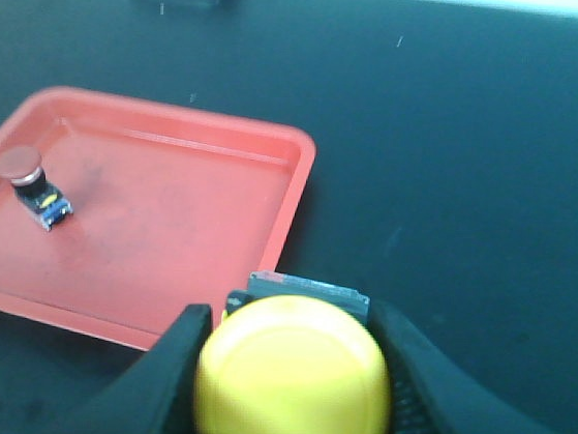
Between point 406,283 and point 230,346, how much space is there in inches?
14.73

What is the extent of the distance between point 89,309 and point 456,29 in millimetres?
575

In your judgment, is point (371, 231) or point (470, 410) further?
point (371, 231)

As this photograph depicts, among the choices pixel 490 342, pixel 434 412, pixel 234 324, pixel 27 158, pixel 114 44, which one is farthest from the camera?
pixel 114 44

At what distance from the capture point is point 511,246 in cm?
47.0

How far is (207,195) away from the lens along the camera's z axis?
513mm

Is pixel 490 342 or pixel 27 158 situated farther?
pixel 27 158

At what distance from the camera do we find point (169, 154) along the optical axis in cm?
55.0

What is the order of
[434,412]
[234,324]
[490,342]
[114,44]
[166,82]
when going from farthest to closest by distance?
[114,44] → [166,82] → [490,342] → [234,324] → [434,412]

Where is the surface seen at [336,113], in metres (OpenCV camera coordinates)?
(0.055, -0.120, 0.591)

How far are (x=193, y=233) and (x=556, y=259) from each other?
0.329m

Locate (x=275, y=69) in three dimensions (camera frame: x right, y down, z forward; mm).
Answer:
(-17, -186, 647)

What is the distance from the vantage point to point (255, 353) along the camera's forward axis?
0.312ft

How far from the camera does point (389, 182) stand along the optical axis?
1.713 feet

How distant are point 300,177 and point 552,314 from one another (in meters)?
0.245

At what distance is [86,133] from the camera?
1.889 ft

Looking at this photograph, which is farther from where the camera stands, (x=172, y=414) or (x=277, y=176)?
(x=277, y=176)

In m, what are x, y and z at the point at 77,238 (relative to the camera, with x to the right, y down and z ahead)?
(-0.198, 0.020, 0.481)

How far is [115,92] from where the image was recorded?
2.050ft

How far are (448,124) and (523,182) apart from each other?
0.107 m

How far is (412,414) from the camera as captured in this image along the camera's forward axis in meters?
0.079

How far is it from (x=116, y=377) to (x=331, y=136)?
1.069 ft

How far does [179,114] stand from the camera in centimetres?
54.8
